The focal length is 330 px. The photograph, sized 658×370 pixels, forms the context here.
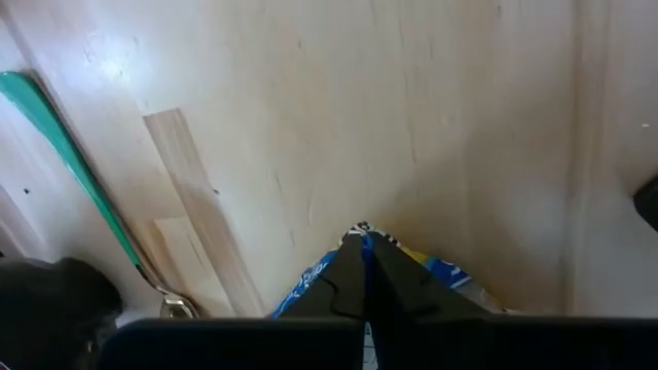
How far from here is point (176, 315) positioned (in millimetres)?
200

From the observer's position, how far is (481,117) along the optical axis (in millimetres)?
109

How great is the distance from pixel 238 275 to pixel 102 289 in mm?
102

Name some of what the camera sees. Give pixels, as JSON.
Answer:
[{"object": "small snack packet", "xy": [446, 273]}]

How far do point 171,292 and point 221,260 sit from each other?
5.2 cm

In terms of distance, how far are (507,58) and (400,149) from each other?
44 mm

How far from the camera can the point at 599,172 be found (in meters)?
0.106

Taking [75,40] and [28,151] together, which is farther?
[28,151]

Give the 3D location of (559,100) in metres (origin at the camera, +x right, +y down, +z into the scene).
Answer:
(0.070, -0.027, 0.101)

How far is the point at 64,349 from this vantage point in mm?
174

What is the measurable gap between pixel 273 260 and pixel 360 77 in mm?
97

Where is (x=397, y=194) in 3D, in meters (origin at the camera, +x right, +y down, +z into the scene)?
(0.026, 0.003, 0.130)

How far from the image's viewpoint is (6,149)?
0.602ft

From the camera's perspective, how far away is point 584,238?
0.384 ft

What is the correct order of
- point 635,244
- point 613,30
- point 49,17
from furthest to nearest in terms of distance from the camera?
point 49,17
point 635,244
point 613,30

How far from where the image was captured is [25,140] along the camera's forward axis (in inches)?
6.93

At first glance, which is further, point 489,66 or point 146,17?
point 146,17

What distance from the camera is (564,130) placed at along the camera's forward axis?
0.340 ft
